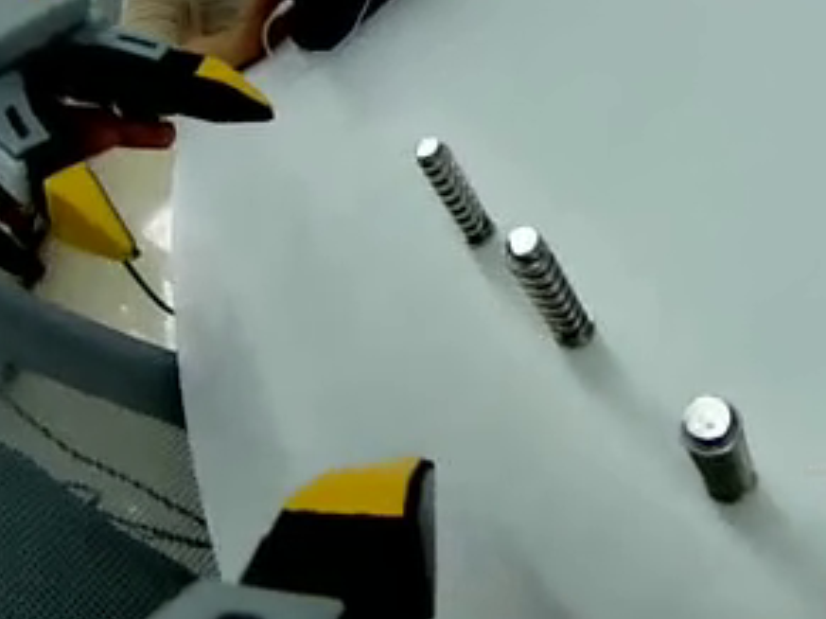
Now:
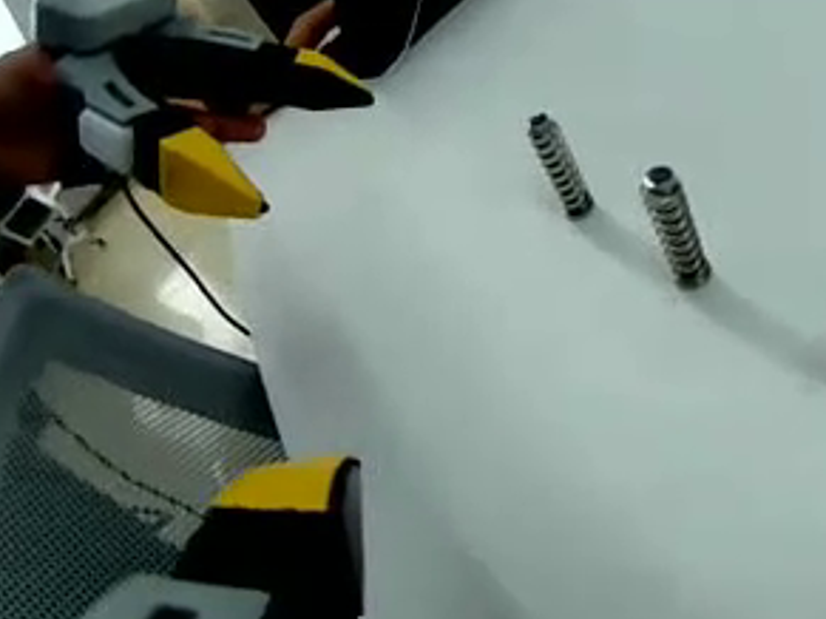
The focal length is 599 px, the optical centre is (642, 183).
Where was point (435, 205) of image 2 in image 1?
[351, 207]
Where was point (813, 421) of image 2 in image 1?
[671, 522]
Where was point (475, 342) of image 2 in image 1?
[361, 369]
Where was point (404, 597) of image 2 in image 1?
hidden
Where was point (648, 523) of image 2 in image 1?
[491, 595]
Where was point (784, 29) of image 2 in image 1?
[740, 39]
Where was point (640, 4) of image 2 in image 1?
out of view
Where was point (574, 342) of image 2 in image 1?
[451, 387]
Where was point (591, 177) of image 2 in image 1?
[502, 196]
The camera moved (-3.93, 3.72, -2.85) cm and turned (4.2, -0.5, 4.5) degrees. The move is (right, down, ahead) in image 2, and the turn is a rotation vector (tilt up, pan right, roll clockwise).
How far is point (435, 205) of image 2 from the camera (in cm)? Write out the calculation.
Same point in image 1: (351, 207)
Lens distortion: too large to triangulate
Depth by eye: about 34.7 cm
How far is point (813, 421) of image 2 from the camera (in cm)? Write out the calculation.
Same point in image 1: (671, 522)
Lens distortion: too large to triangulate
Depth by eye: about 18.9 cm
